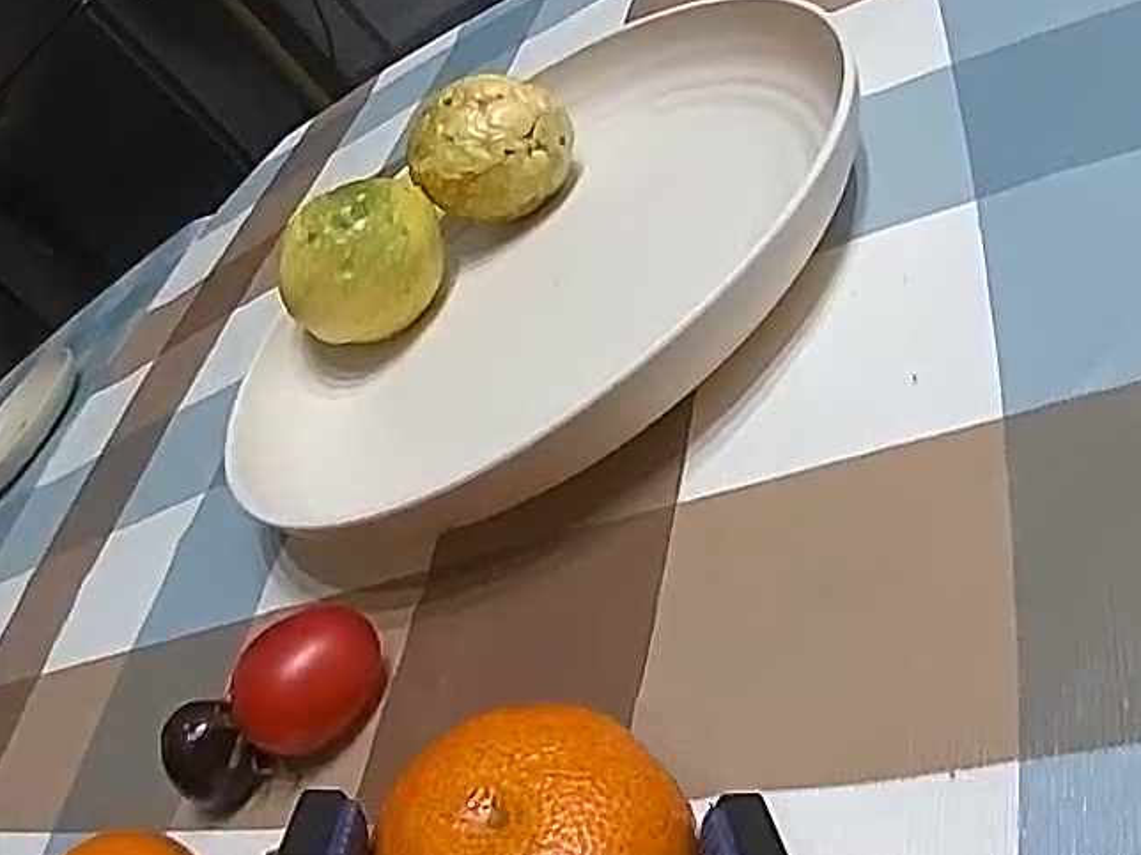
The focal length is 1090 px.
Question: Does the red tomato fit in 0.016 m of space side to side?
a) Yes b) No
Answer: b) No

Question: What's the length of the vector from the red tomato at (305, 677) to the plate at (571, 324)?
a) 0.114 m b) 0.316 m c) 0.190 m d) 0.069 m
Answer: a) 0.114 m

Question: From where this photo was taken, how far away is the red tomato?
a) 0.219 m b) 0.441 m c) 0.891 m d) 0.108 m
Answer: a) 0.219 m

